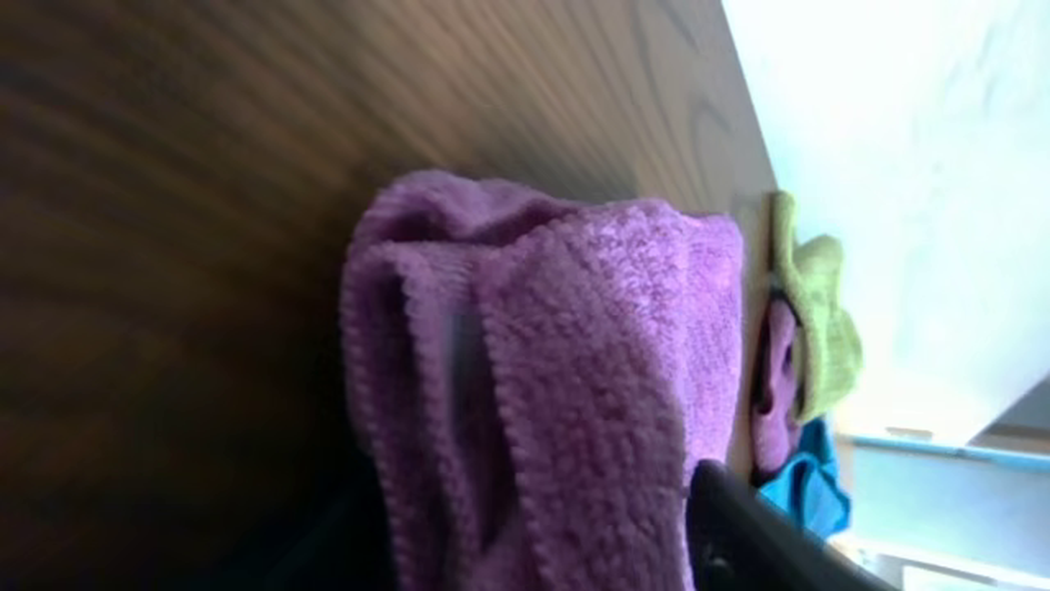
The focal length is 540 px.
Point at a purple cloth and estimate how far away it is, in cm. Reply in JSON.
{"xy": [775, 426], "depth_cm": 41.2}
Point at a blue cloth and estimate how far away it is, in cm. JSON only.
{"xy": [804, 493], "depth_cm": 45.0}
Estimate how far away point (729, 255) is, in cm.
12.6
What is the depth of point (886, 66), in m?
0.373
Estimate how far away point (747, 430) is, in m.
0.394
